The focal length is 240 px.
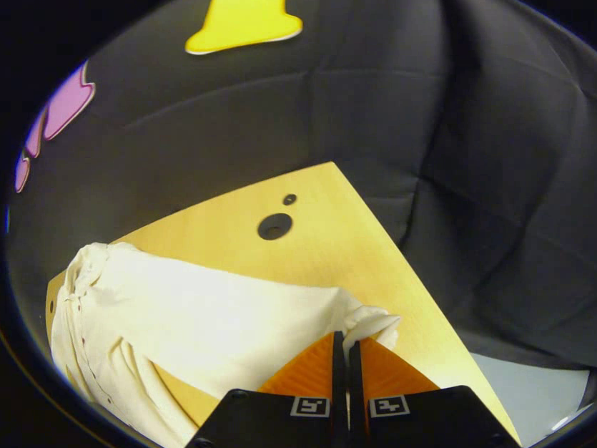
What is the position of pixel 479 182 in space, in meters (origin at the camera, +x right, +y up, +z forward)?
(0.342, 0.100, 0.335)

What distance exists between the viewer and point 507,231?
31.1 centimetres

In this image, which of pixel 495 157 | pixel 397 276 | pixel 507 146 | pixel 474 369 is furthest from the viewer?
pixel 495 157

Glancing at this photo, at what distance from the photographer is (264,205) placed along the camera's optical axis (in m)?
0.335

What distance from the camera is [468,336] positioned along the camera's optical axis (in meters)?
0.516

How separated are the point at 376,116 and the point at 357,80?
9.1cm

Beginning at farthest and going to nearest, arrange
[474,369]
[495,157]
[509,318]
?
[509,318]
[495,157]
[474,369]

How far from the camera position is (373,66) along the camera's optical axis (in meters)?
0.278

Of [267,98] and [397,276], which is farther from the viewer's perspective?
[267,98]

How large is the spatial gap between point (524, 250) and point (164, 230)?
0.689 m

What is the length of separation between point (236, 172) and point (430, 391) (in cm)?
41.4

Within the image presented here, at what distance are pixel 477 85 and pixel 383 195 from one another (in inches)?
14.46

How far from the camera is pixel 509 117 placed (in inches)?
8.52

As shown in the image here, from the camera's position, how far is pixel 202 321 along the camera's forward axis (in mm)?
208

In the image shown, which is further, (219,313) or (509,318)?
(509,318)

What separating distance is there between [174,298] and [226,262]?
8.7 centimetres

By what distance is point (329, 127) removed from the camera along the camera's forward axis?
14.47 inches

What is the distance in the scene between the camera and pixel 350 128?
1.236ft

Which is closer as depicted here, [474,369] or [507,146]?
[474,369]

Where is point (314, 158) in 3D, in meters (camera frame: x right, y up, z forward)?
(0.026, 0.139, 0.414)

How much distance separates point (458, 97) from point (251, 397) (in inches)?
20.68

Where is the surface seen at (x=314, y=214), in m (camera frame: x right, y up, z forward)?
(0.020, 0.014, 0.289)

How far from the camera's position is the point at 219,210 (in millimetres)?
362
